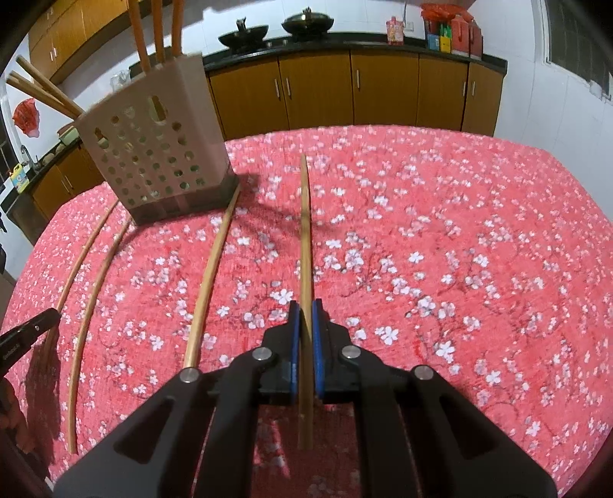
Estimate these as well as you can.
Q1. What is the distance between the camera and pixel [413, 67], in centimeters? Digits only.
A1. 94.8

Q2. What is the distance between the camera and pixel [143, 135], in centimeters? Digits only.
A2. 14.5

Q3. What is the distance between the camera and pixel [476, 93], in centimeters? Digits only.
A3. 100.0

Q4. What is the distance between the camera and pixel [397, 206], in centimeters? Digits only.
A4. 18.8

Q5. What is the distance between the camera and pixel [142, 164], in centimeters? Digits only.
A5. 16.7

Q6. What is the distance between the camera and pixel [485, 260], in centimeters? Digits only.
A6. 14.0

